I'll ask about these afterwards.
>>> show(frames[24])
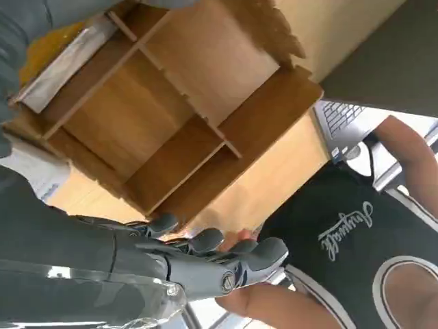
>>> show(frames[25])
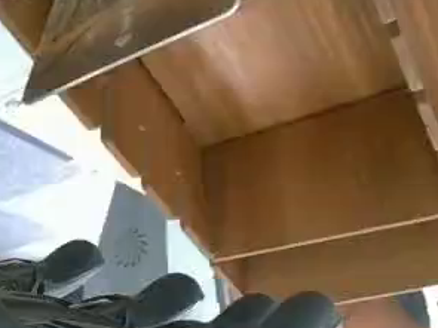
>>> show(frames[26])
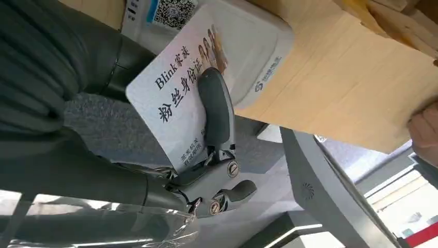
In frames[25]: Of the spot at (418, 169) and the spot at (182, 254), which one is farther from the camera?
spot at (182, 254)
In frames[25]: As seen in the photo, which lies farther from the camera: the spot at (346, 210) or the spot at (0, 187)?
spot at (0, 187)
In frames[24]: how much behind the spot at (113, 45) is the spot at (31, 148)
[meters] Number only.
0.049
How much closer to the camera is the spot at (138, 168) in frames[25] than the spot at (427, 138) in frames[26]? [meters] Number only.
0.158
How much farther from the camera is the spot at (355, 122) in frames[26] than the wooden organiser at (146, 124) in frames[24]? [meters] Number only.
0.083
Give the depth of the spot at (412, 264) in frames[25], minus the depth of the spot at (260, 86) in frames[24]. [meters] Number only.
-0.054
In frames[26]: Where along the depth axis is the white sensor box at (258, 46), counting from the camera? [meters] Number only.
0.174
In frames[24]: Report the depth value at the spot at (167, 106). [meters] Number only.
0.280
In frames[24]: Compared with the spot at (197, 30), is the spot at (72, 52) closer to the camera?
Yes.
